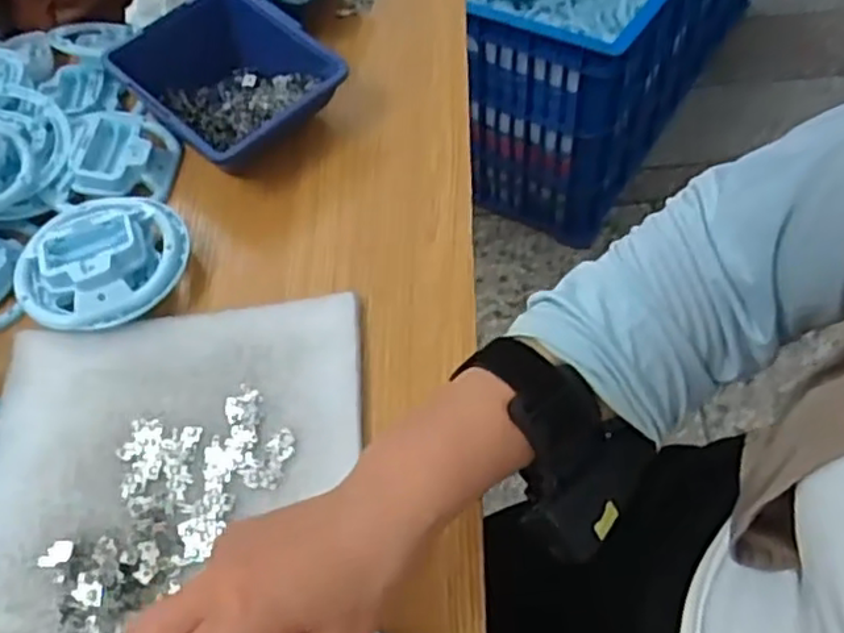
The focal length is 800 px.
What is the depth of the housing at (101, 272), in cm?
51.0
